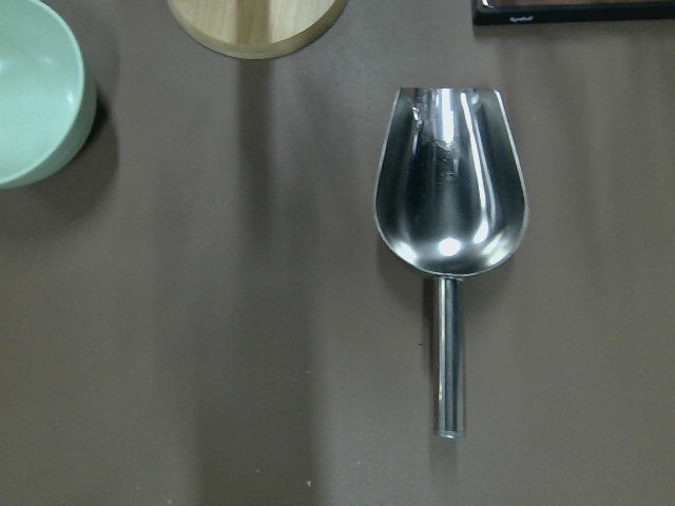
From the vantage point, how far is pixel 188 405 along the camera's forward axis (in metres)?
0.34

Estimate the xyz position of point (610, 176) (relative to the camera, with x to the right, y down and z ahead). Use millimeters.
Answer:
(192, -53, 346)

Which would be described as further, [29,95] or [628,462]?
[29,95]

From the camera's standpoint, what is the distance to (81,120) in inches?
12.64

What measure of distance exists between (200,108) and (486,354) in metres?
0.27

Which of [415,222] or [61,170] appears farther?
[61,170]

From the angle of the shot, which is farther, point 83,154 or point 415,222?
point 83,154

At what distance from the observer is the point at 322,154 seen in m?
0.36

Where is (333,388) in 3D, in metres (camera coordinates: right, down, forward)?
(-0.003, 0.096, 0.340)

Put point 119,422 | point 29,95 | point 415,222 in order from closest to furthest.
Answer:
point 415,222 < point 119,422 < point 29,95

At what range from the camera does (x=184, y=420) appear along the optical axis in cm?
34.2

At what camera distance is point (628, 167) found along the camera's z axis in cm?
34.6

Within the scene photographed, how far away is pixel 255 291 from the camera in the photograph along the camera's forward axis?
0.35 metres

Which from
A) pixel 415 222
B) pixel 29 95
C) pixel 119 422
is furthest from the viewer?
pixel 29 95

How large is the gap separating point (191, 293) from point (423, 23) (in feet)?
0.86

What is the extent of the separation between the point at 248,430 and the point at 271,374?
41 millimetres

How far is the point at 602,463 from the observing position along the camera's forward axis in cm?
32.7

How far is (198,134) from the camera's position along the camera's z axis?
362 mm

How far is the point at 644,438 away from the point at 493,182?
201 millimetres

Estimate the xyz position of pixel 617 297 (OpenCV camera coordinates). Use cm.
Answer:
(19.3, 3.2, 33.7)

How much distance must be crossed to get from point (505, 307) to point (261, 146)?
210 millimetres

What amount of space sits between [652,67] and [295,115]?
0.858ft

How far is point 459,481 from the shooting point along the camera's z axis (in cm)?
33.0
